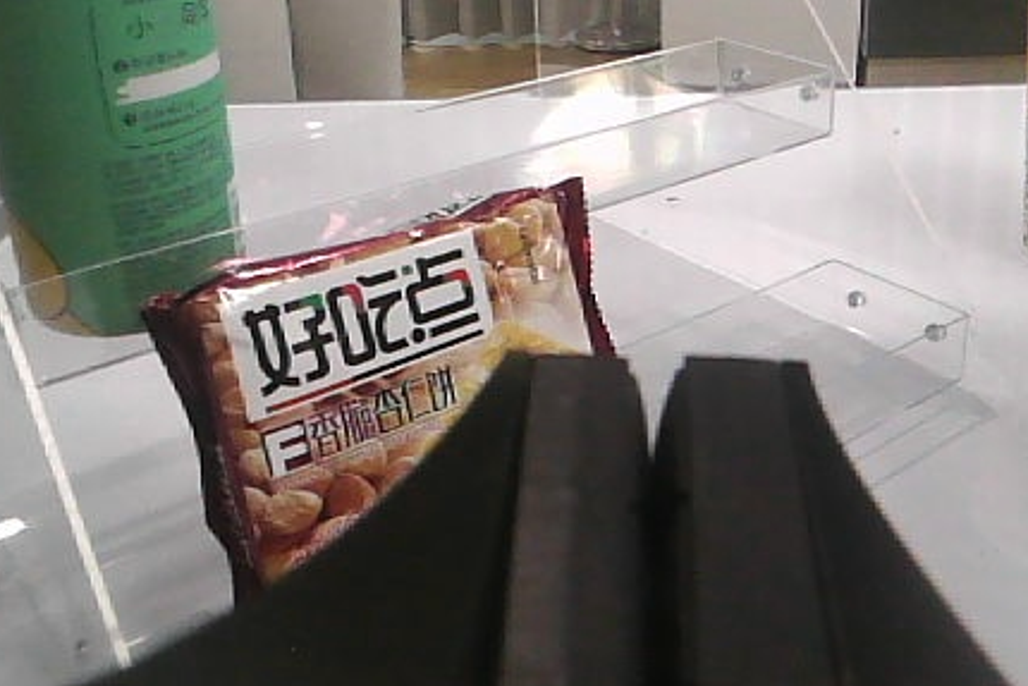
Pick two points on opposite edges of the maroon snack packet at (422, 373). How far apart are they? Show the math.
Physical span ≈ 13.2 cm
Edges: (198, 442), (600, 319)
Span in pixels = √((600 - 198)² + (442 - 319)²) = 420 px
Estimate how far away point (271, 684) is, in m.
0.07
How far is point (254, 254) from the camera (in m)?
0.35
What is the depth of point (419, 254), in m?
0.35
